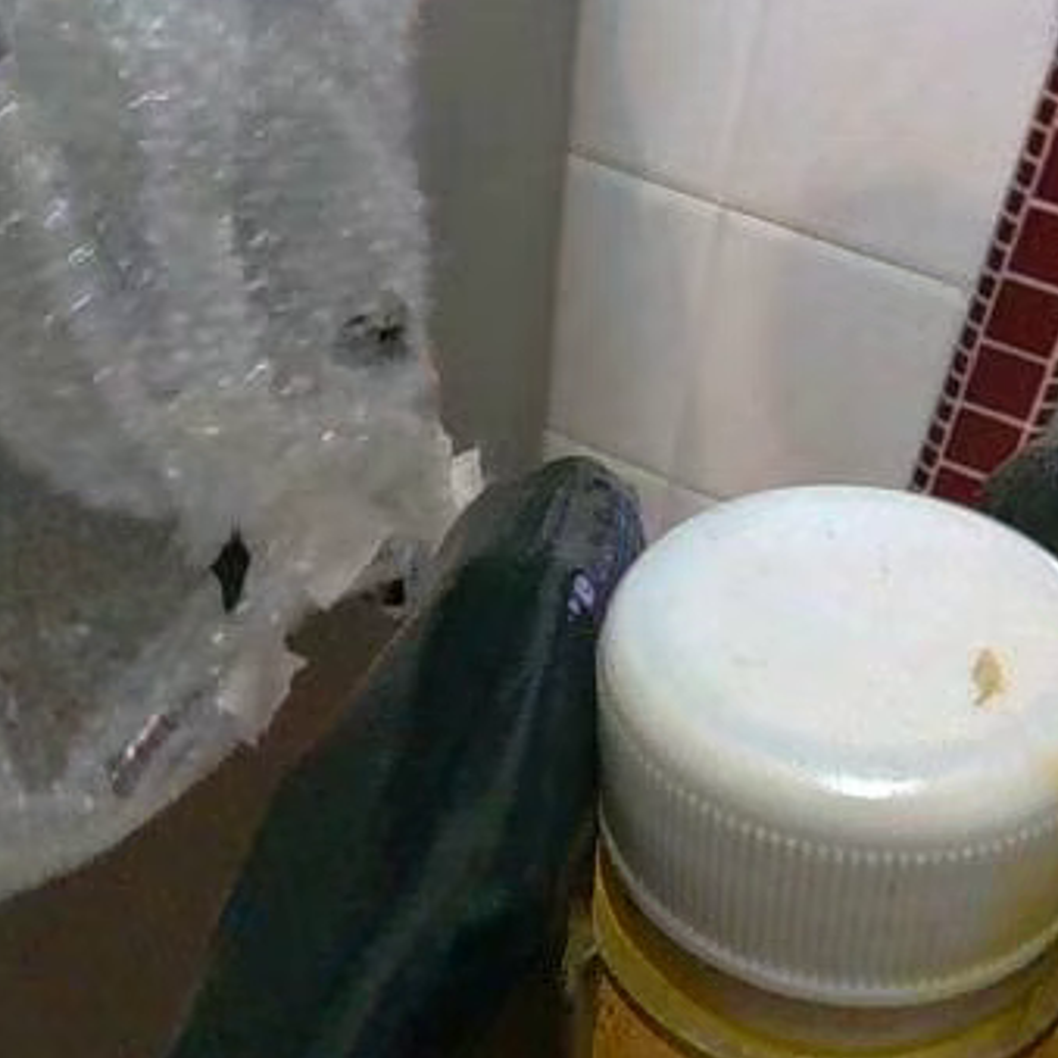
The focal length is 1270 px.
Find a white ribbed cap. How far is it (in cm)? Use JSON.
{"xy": [866, 691], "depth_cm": 6.4}
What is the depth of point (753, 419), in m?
0.911
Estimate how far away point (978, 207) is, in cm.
77.7
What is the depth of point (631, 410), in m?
0.945
